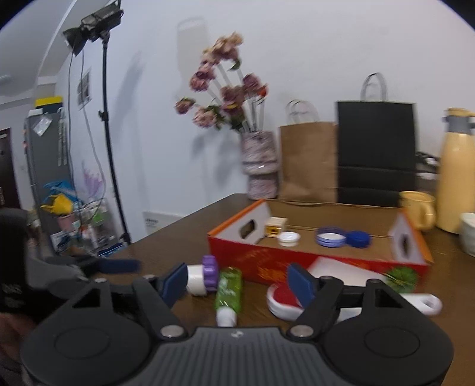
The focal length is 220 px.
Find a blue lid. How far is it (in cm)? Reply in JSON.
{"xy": [358, 239], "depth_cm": 38.9}
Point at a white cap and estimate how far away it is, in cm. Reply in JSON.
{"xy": [226, 316], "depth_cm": 23.7}
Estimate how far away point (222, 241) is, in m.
0.334
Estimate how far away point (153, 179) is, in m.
1.245
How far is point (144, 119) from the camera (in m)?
1.132
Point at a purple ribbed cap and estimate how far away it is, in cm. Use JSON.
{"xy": [210, 264], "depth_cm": 31.0}
